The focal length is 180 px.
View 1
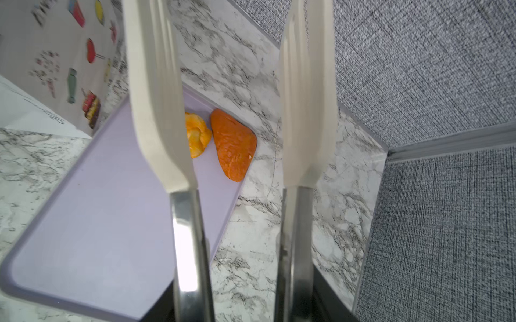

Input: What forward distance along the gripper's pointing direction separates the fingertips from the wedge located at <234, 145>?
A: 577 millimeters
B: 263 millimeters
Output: B
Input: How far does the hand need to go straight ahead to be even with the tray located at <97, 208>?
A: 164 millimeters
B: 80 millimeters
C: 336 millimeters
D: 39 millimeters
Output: A
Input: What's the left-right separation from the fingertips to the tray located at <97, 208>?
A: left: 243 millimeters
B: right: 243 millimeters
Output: A
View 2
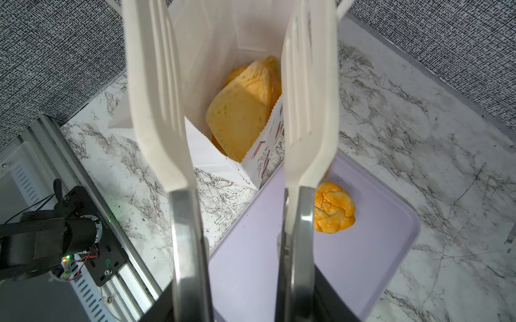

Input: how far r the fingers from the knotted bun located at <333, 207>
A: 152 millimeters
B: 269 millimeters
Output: B
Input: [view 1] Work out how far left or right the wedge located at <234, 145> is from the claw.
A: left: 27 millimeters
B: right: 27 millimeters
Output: A
